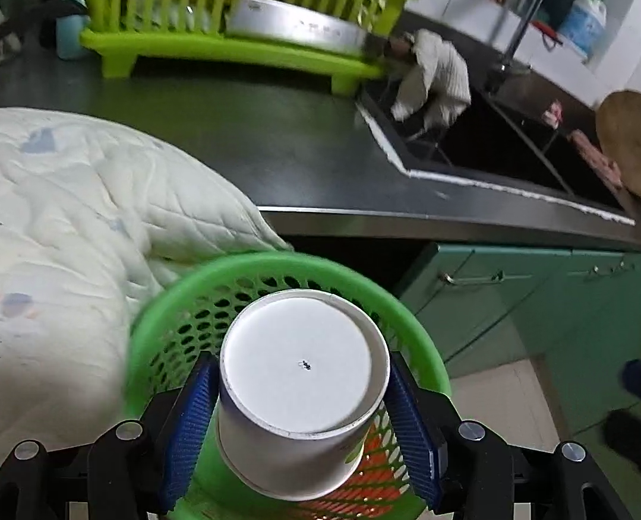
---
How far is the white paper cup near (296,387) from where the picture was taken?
104 millimeters
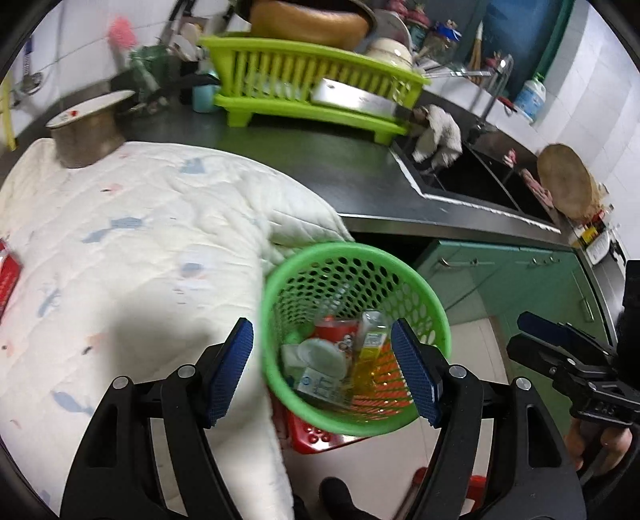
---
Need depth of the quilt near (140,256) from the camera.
200 millimeters
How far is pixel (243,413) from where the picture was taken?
154 millimeters
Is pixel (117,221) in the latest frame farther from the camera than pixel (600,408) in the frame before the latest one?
No
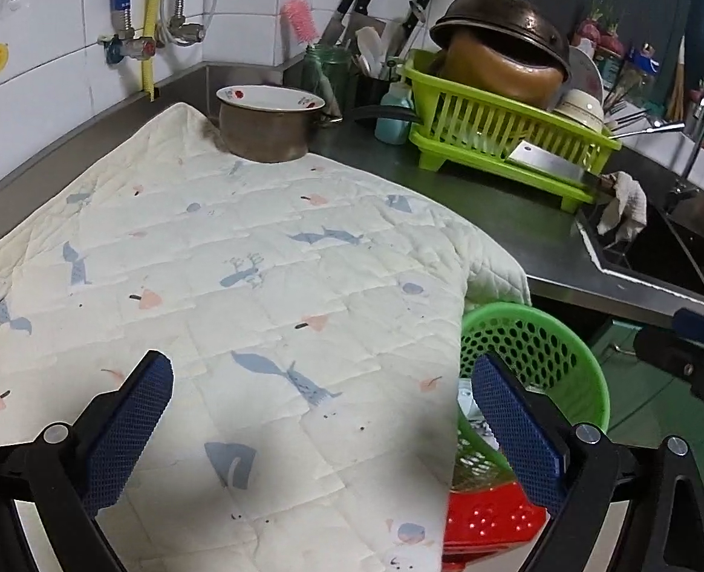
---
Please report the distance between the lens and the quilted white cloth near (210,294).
369 millimeters
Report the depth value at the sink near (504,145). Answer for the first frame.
678 millimeters
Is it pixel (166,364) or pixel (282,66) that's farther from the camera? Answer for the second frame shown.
Pixel (282,66)
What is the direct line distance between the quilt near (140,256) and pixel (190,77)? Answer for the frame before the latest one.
308 millimeters
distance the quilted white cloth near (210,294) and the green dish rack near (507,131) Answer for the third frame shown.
530 millimeters
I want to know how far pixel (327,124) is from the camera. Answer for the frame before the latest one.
477 millimeters
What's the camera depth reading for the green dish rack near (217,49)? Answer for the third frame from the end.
352 millimeters
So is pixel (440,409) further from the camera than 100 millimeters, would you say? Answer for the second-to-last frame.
No
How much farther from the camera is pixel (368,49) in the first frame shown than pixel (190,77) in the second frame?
108 millimeters
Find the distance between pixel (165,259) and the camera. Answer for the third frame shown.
391 millimeters
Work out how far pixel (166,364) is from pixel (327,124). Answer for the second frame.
510 millimeters
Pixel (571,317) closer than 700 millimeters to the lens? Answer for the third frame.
Yes
